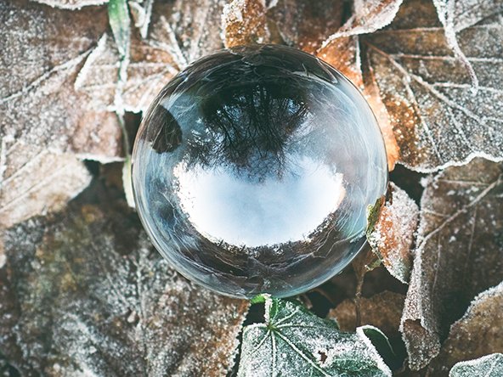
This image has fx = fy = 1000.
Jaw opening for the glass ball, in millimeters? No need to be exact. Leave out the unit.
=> 76
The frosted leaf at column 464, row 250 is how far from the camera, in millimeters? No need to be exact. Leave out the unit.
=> 356
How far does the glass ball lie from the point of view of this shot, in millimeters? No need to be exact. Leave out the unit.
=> 291
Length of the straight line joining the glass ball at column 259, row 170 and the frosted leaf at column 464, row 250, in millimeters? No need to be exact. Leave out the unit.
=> 98
